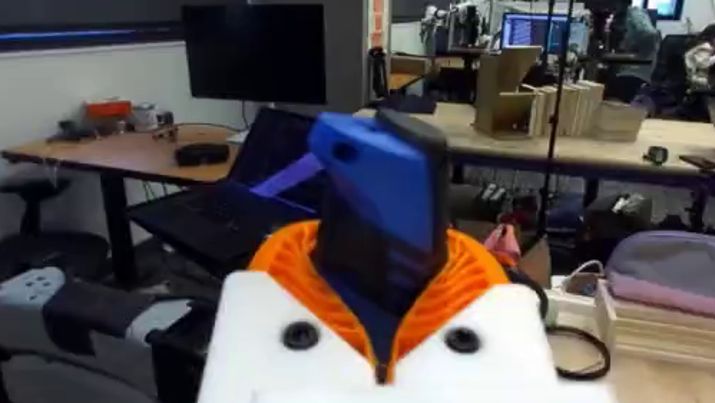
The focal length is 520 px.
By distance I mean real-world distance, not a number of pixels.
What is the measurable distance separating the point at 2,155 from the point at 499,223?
73.25 inches

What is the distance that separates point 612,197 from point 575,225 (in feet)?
0.851

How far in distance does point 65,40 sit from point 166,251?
41.57 inches

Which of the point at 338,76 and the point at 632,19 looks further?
the point at 632,19

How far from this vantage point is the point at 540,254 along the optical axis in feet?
3.262

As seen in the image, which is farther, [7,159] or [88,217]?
[88,217]

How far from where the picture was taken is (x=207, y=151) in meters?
1.679

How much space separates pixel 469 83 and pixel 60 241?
2.796 meters

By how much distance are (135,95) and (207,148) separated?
0.695 m

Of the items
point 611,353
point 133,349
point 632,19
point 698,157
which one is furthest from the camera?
point 632,19

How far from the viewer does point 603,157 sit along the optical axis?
1.837 metres

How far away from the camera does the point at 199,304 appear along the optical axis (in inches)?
16.19

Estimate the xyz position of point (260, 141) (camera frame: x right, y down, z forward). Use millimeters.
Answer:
(-218, -135, 1177)

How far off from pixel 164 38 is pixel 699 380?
7.523ft

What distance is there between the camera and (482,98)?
7.069 ft

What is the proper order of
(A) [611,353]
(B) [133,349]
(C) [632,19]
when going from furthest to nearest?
(C) [632,19], (A) [611,353], (B) [133,349]

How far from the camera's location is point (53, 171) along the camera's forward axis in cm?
180.7

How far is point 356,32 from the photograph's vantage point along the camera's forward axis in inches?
108.24

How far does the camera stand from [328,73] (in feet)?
9.433

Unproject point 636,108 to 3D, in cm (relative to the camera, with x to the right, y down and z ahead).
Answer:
(109.2, -36.5, 201.4)

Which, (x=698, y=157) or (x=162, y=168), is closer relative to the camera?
(x=162, y=168)

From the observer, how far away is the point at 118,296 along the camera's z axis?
42.1 centimetres

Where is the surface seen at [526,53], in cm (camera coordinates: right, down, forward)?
(68.4, -59.8, 209.0)
